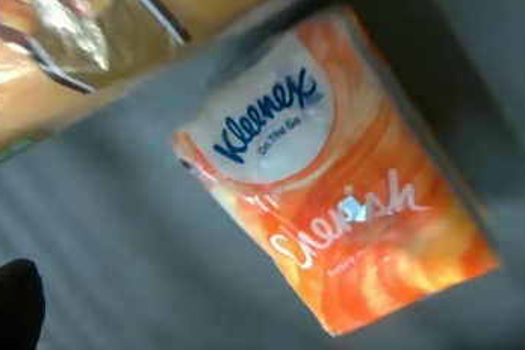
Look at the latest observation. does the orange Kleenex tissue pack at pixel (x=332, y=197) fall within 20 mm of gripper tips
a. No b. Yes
a.
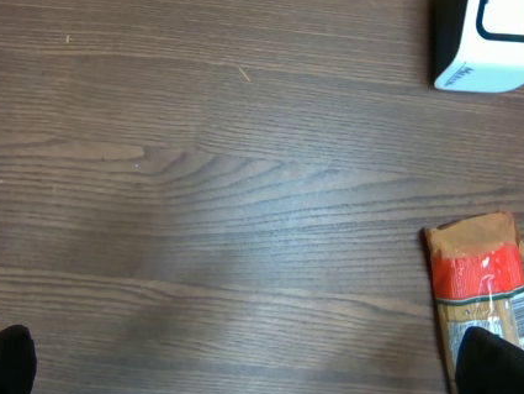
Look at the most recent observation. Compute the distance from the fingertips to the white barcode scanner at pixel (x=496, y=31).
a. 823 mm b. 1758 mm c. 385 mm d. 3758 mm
c.
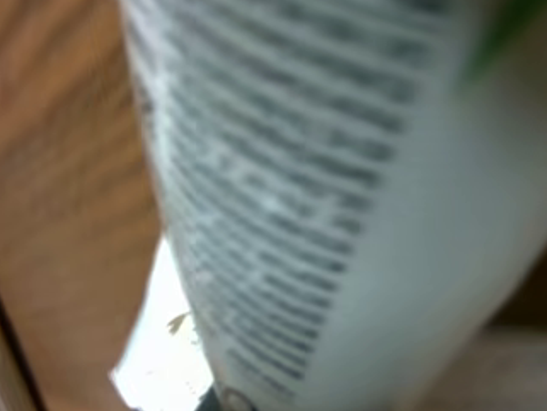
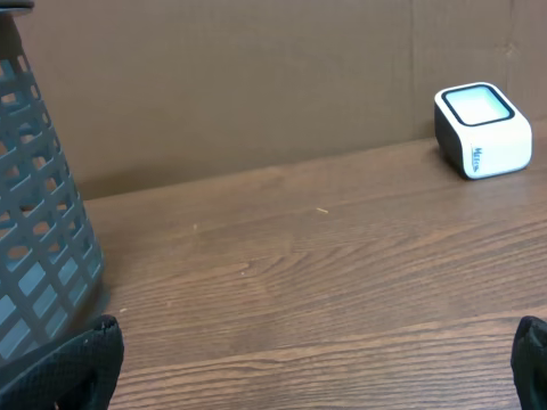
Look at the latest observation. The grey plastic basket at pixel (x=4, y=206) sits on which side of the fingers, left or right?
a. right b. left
b.
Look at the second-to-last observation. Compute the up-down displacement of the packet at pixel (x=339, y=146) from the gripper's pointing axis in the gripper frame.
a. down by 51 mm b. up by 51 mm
b.
